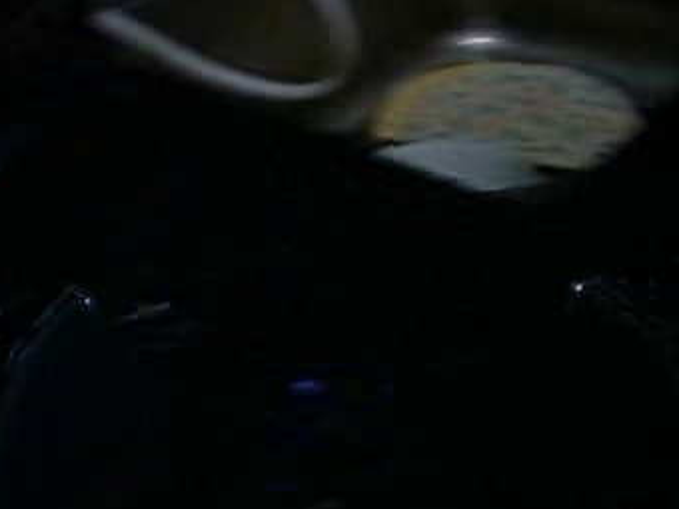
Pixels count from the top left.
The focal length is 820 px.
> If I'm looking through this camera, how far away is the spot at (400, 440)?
~22.3 centimetres.
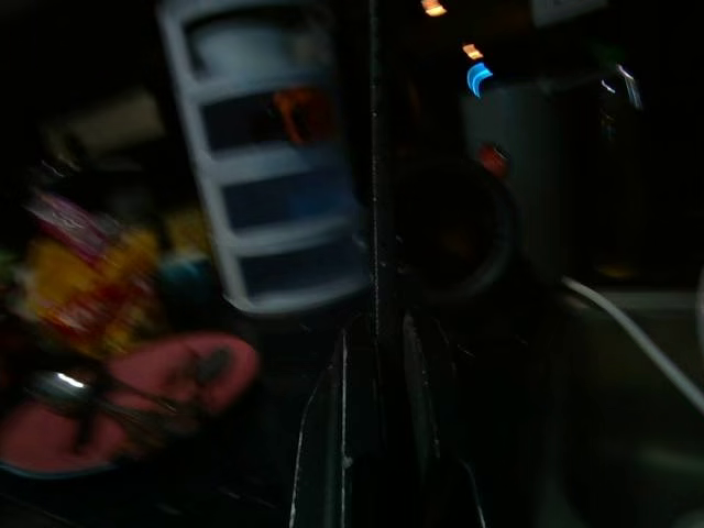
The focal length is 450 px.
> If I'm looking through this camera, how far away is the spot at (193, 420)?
~36.7 centimetres.
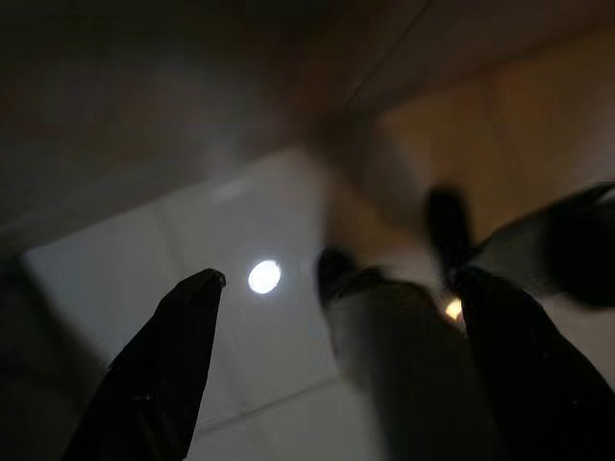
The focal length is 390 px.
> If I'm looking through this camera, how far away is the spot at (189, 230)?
~62.6 centimetres.
